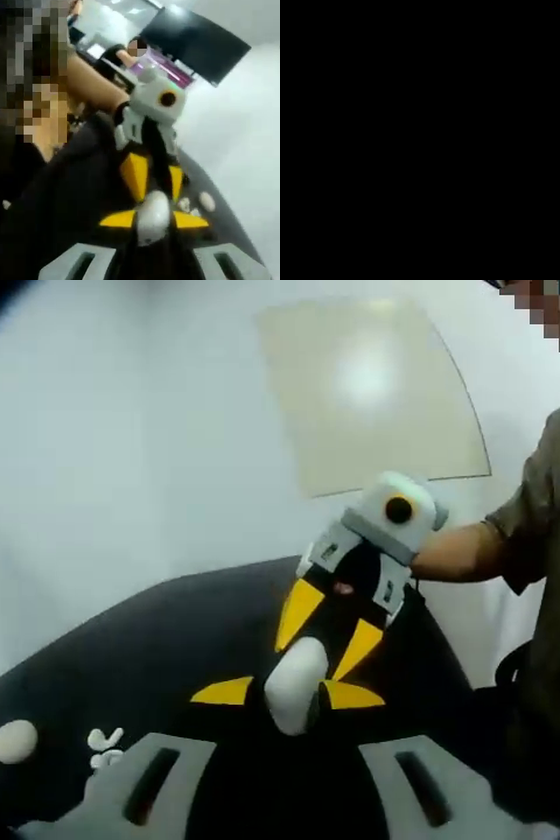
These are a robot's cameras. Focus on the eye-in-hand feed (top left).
camera depth of the white charging case at pixel (152, 216): 10.0 centimeters
the surface at (136, 133) camera depth: 19.0 centimeters
line length the surface at (144, 59) to the white charging case at pixel (152, 216): 93.8 centimeters
shallower of the surface at (248, 180) and the surface at (61, 203): the surface at (61, 203)
depth to the surface at (78, 204): 11.0 centimeters
camera-to-surface at (247, 202) distance: 49.4 centimeters
the surface at (144, 59) distance to camera: 83.5 centimeters
measured depth of the surface at (117, 98): 27.9 centimeters
